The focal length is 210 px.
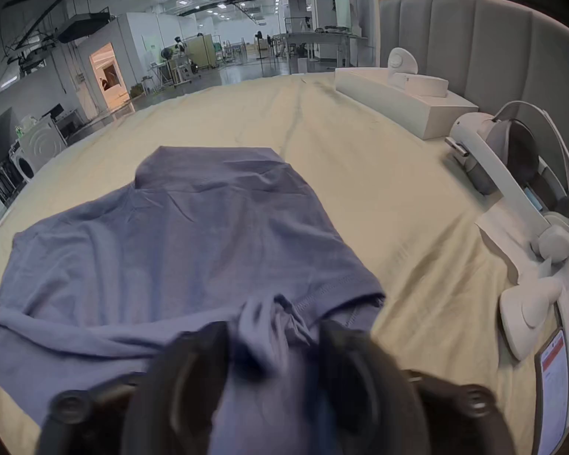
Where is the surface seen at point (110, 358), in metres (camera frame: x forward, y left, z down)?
(0.092, 0.119, 0.090)

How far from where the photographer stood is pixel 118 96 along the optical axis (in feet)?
14.36

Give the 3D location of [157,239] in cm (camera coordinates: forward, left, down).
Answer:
(16.2, 11.1, 1.0)

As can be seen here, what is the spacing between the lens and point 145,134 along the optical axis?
40.4cm

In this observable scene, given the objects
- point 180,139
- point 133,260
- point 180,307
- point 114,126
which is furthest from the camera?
point 114,126

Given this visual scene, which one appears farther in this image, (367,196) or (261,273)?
(367,196)

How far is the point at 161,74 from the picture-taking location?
4265 millimetres

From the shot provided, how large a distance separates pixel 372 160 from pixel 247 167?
154 millimetres

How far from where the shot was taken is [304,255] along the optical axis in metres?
0.15

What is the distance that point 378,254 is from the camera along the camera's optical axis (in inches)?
6.21

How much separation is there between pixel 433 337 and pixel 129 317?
0.22m

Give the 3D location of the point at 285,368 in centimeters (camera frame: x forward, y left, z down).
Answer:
(10.1, -0.1, 7.9)

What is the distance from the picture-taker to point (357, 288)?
0.408 feet

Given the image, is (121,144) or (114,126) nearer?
(121,144)

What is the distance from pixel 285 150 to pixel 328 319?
21.9 centimetres

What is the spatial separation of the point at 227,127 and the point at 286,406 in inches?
15.41

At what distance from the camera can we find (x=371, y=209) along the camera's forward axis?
0.19m

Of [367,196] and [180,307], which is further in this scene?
[367,196]

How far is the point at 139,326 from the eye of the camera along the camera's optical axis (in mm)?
112

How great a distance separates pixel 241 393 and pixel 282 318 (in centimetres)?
5.1

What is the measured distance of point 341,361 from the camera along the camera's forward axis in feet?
0.25

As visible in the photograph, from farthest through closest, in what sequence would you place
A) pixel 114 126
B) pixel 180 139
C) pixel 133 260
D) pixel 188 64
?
pixel 188 64
pixel 114 126
pixel 180 139
pixel 133 260

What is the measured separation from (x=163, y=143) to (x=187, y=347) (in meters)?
0.39
